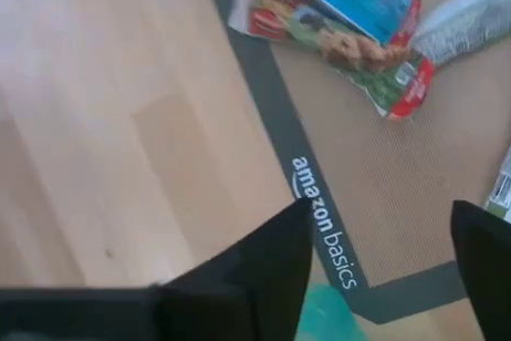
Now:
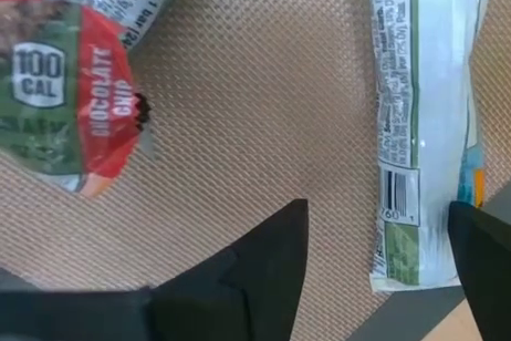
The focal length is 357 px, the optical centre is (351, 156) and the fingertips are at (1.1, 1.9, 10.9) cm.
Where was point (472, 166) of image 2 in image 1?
out of view
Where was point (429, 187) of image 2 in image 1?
out of view
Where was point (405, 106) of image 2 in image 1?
out of view
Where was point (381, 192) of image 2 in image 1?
[495, 185]
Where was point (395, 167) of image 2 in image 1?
[508, 173]
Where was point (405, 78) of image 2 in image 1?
out of view
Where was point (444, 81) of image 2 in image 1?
out of view
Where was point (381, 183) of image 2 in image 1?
[496, 180]
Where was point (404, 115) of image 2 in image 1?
out of view
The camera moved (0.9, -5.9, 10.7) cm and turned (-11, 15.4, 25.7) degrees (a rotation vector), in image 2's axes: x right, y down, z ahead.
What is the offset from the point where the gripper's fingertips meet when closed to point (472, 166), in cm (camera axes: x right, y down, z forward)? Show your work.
In image 1: out of view, so can't triangulate
Depth: about 10.6 cm
Right of the camera = (x - centre x) * depth / focal length = (472 - 351) * 10.6 / 357 = 3.6 cm
Down from the camera = (y - centre y) * depth / focal length = (166 - 156) * 10.6 / 357 = 0.3 cm
Offset = (right, down, depth) - fingertips = (3.6, 0.3, 10.6) - (1.1, 1.9, 10.9) = (2.5, -1.6, -0.3) cm
Would closing now pinch that exact spot? maybe
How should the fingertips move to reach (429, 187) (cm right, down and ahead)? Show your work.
In image 1: out of view, so can't triangulate
Depth: about 10.3 cm
Right of the camera = (x - centre x) * depth / focal length = (429 - 351) * 10.3 / 357 = 2.3 cm
Down from the camera = (y - centre y) * depth / focal length = (187 - 156) * 10.3 / 357 = 0.9 cm
Offset = (right, down, depth) - fingertips = (2.3, 0.9, 10.3) - (1.1, 1.9, 10.9) = (1.2, -1.0, -0.6) cm
Would closing now pinch that exact spot? maybe
